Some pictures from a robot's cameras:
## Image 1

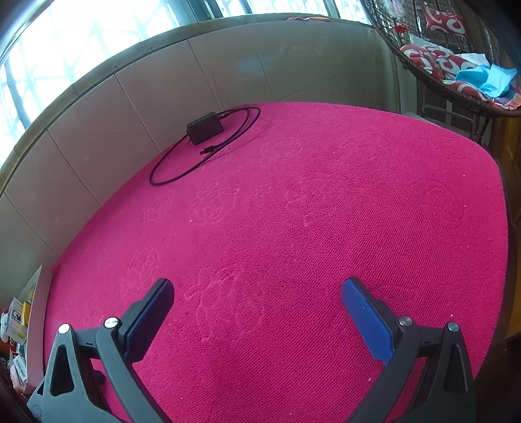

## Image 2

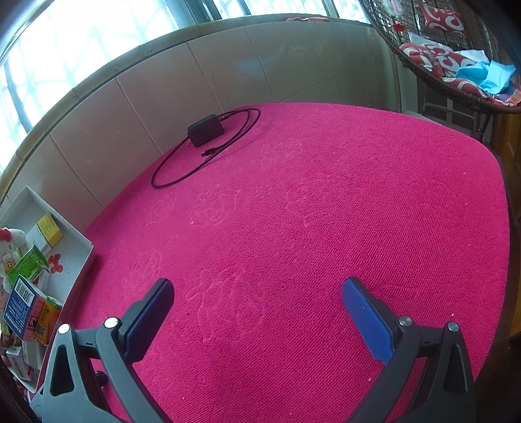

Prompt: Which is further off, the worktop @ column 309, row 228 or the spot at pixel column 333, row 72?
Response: The spot at pixel column 333, row 72

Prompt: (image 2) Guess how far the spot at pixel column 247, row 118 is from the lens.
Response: 15 in

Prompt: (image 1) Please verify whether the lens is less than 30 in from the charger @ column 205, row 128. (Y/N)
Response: Y

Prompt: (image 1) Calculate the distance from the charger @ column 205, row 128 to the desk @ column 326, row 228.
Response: 13 in

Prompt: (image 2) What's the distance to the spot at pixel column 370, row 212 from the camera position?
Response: 6 in

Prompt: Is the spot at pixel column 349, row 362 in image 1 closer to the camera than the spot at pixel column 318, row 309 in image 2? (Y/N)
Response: Y

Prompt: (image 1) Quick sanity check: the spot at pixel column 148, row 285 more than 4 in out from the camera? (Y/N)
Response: Y

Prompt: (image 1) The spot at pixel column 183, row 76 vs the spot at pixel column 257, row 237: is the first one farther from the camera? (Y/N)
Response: Y

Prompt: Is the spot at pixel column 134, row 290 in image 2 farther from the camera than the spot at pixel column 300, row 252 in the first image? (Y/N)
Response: Y

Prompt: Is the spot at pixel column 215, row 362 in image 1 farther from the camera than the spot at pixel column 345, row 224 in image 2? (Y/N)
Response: N

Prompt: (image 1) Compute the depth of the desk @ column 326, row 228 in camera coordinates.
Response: 6 in

